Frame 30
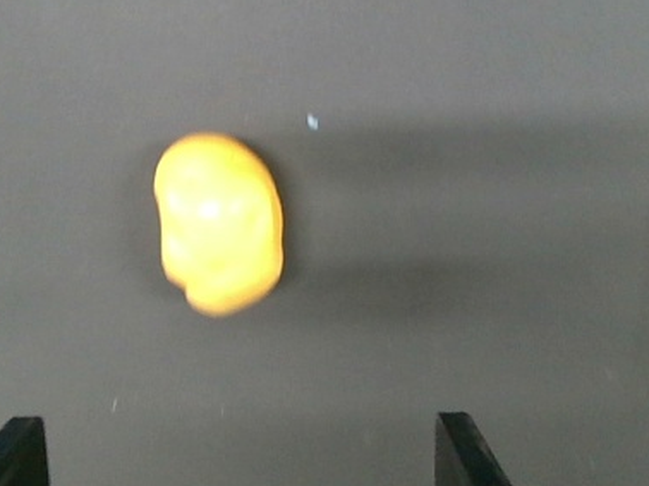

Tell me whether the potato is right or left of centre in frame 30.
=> Left
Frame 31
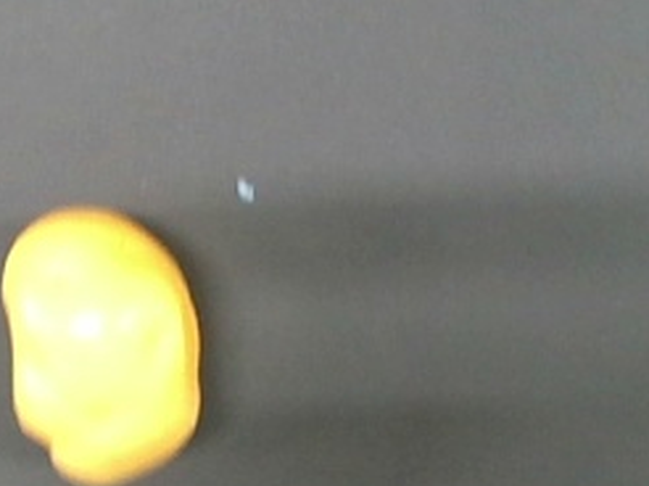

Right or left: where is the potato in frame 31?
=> Left
